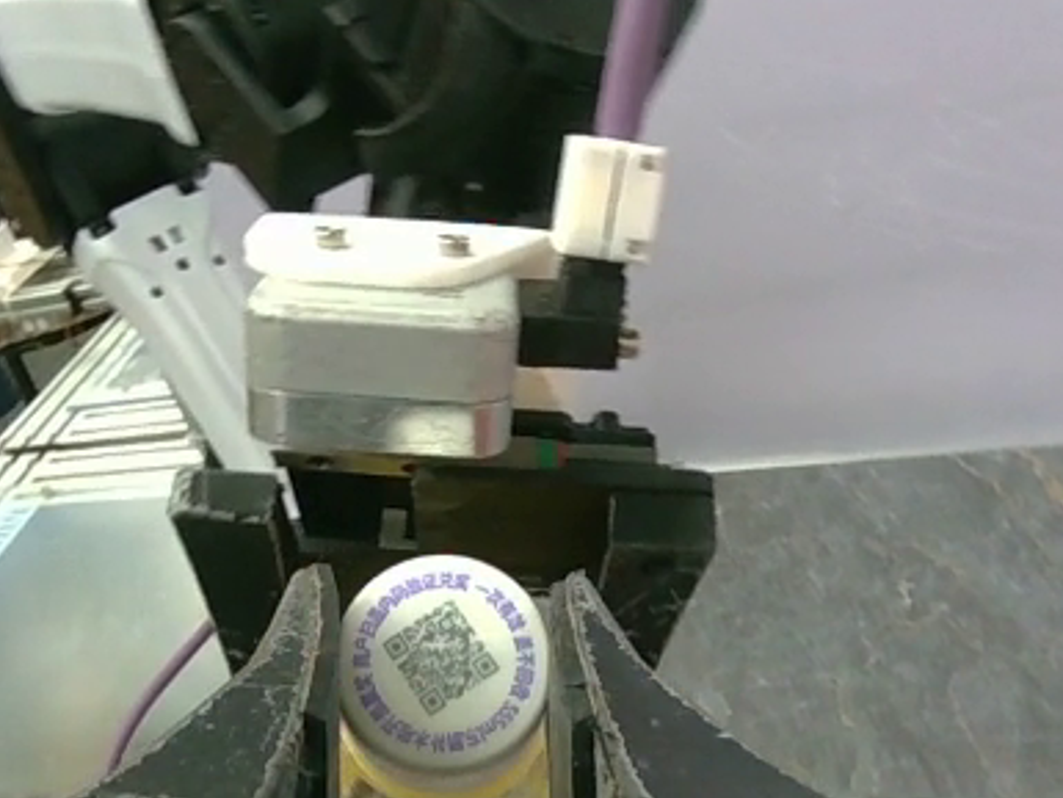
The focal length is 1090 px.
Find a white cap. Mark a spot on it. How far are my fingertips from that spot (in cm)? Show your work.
Where the fingertips would meet: at (454, 598), depth ≈ 14.9 cm
White cap: at (440, 639), depth ≈ 14.1 cm
Ahead = object depth - fingertip depth = 14.1 - 14.9 = -0.8 cm
Right of the fingertips ≈ -0.2 cm
Down from the fingertips ≈ 0.4 cm
Total distance = sqrt(ahead^2 + right^2 + down^2) = sqrt((-0.8)^2 + (-0.2)^2 + 0.4^2) = 0.9 cm
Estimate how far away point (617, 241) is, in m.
0.167
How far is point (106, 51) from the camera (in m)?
0.367
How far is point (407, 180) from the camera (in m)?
0.260
